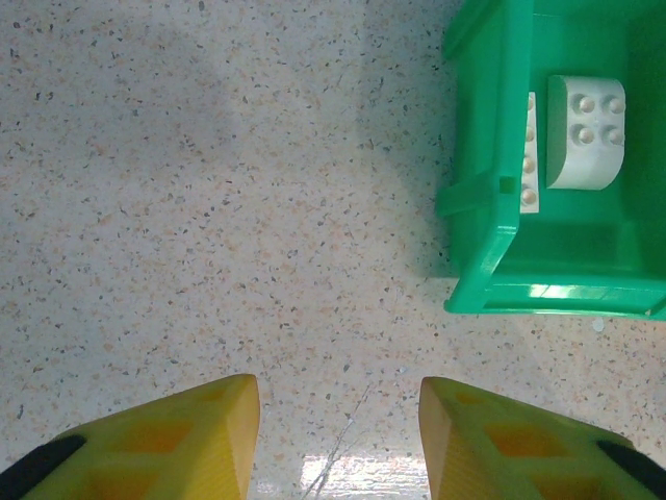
[request] Which border of the frame, left or right, lies furthest from the white lego located at (586, 106)?
[reply] Left.
[request] A card covers exactly one half of the image, right or left. Which half must it be if the white lego located at (586, 106) is showing?
[reply] Left.
